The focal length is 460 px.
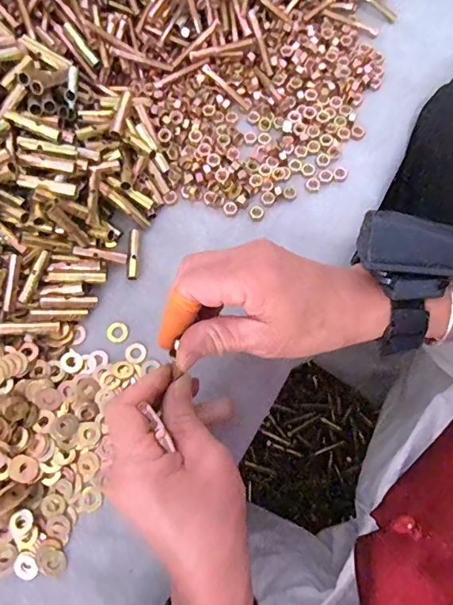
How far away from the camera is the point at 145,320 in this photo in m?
0.368

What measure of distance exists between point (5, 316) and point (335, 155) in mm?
309

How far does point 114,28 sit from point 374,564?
458mm

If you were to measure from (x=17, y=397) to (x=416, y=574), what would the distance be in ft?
0.918

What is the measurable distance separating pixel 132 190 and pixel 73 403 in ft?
0.585

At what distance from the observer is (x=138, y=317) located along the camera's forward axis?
369 millimetres

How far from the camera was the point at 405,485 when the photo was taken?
308mm

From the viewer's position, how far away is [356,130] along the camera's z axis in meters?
0.411

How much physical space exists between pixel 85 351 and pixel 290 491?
1.303ft

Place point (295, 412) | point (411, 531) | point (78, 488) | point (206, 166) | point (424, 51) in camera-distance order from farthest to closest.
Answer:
point (295, 412) → point (424, 51) → point (206, 166) → point (78, 488) → point (411, 531)

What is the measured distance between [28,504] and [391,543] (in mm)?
244

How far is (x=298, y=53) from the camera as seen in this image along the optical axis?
0.424 m

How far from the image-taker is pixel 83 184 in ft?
1.209

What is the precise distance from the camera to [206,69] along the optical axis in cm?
41.4

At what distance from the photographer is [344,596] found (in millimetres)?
328

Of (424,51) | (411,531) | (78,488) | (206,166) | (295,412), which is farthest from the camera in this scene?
(295,412)

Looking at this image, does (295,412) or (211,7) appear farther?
(295,412)

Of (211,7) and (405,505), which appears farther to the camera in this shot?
(211,7)

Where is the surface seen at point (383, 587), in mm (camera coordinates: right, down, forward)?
(92, 167, 268)

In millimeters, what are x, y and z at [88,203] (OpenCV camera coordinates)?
(-111, -79, 366)

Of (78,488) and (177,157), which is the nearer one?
(78,488)

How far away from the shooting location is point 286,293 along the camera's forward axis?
262 millimetres

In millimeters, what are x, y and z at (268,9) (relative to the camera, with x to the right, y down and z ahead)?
(39, -275, 426)
